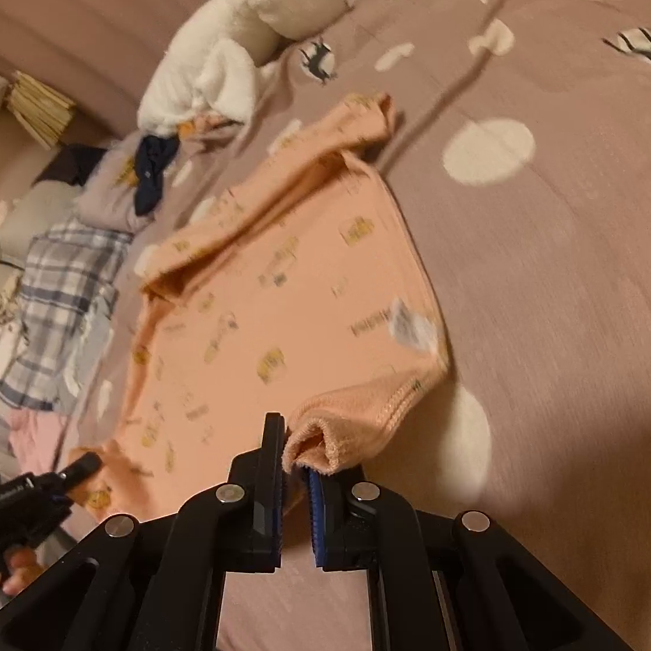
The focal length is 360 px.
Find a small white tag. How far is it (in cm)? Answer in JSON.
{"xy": [409, 327], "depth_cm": 16.8}
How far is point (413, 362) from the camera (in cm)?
15.6
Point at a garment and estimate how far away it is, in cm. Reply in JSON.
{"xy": [156, 151], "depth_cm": 72.0}
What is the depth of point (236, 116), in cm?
55.1
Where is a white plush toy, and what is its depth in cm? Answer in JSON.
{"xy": [208, 69], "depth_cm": 50.8}
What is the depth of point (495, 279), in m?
0.15
